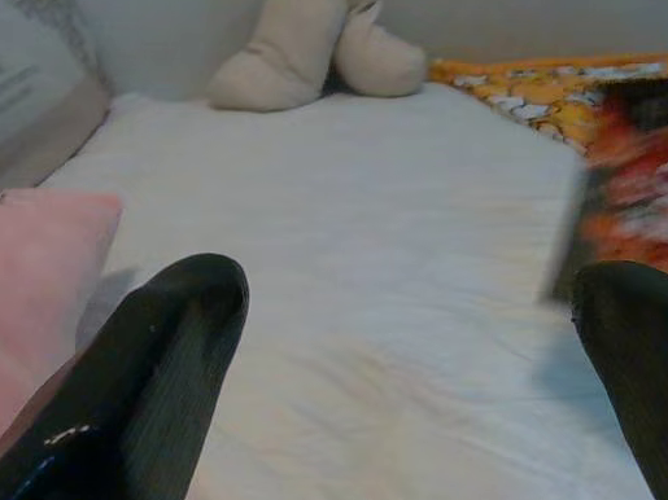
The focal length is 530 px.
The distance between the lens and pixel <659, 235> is 307 millimetres.
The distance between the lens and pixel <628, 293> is 83 millimetres.
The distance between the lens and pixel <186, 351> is 76 millimetres.
